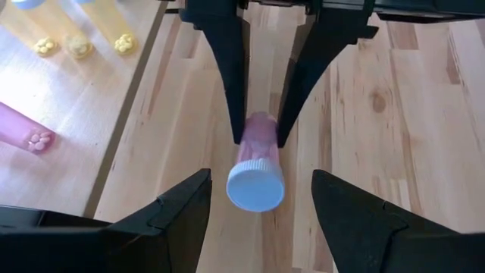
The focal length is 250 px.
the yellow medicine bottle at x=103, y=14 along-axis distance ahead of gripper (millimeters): 131
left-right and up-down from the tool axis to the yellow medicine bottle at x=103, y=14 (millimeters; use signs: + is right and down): -129, -84
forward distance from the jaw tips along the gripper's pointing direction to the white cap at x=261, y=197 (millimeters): 5
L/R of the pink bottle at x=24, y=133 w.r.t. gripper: left
